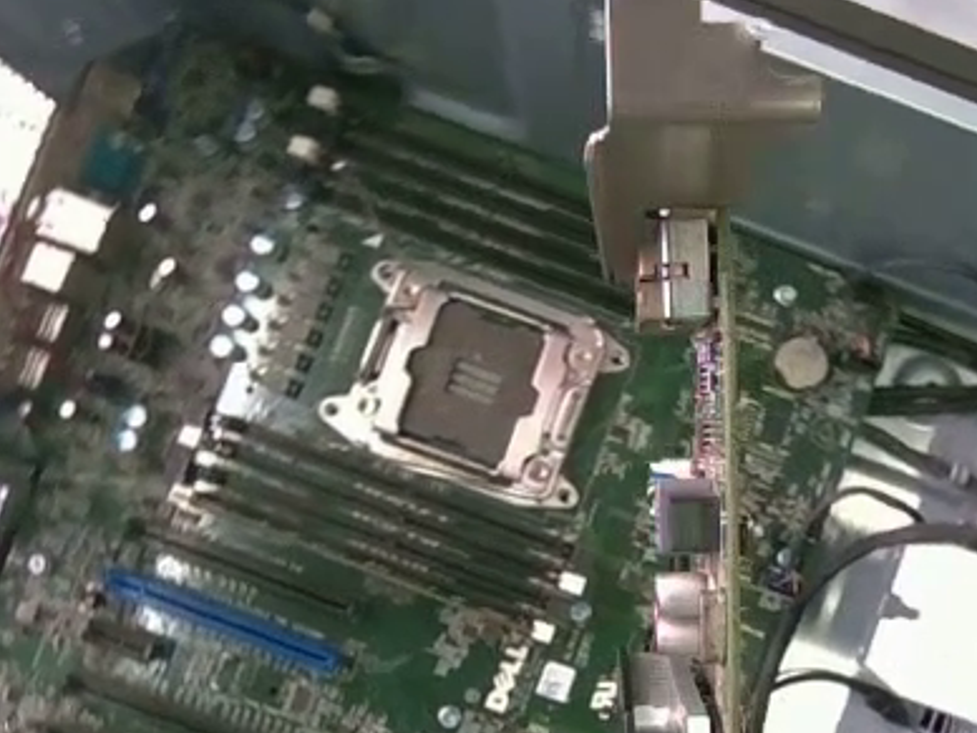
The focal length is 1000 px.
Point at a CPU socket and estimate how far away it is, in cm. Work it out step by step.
Pixel: (474, 376)
Edge pixels: (368, 344), (576, 420)
Size in pixels = sqrt((576 - 368)^2 + (420 - 344)^2) = 221 px
Physical size ≈ 8.3 cm
Depth = focal length * physical size / size in pixels = 1000 * 8.3 / 221 = 37.6 cm
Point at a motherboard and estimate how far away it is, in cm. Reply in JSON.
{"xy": [318, 371], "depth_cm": 37.4}
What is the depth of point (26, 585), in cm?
37.0
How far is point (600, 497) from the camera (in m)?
0.377
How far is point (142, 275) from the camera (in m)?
0.374
